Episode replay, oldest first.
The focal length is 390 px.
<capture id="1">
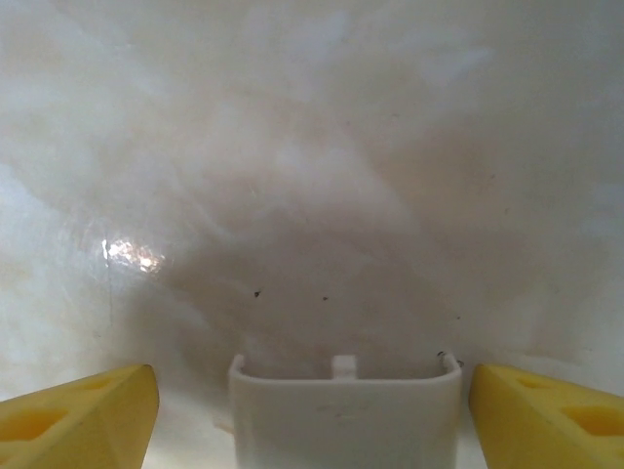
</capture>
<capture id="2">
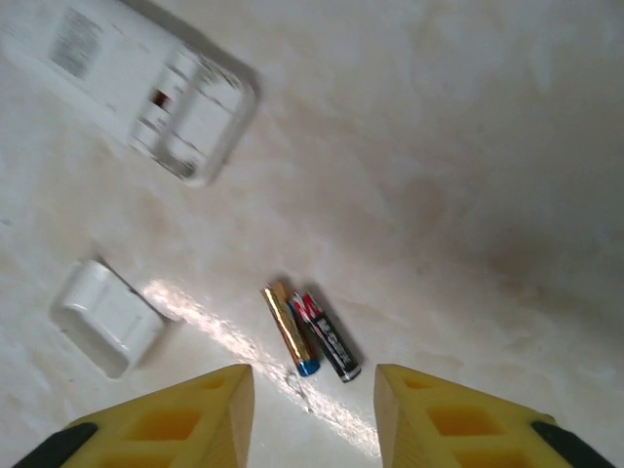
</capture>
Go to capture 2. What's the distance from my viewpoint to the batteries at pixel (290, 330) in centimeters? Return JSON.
{"result_cm": 16.5}
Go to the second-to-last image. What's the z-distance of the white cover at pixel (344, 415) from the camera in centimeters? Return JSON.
{"result_cm": 8.5}
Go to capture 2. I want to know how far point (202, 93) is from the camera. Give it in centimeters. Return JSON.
{"result_cm": 17.0}
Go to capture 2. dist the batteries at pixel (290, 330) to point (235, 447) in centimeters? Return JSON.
{"result_cm": 9.1}
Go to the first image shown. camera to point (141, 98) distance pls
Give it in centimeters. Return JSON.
{"result_cm": 8.5}
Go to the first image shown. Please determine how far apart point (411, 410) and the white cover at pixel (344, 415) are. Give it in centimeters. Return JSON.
{"result_cm": 1.5}
